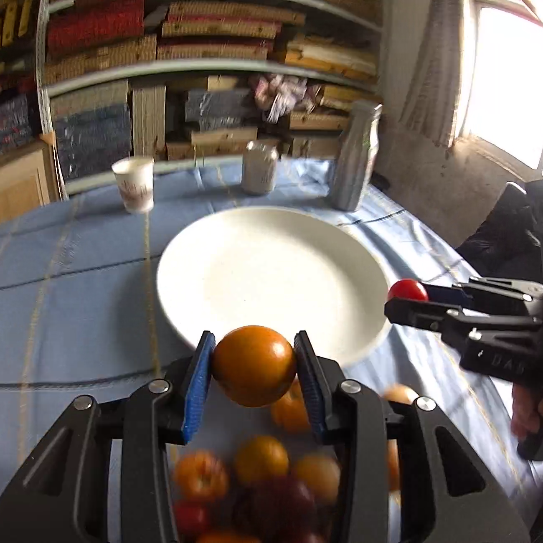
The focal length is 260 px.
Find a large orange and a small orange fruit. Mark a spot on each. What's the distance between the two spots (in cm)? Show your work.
Large orange: at (253, 366), depth ≈ 10.1 cm
Small orange fruit: at (260, 459), depth ≈ 13.8 cm
Difference in the image plane ≈ 8.3 cm
Depth difference = 13.8 - 10.1 = 3.7 cm
Total distance = √(difference in the image plane² + depth difference²) = √(8.3² + 3.7²) = 9.1 cm
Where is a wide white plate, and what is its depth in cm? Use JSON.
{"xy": [283, 270], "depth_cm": 31.2}
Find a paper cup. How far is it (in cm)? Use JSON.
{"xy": [133, 172], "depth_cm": 35.2}
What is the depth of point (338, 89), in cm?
111.4
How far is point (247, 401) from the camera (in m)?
0.10
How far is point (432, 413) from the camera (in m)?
0.06
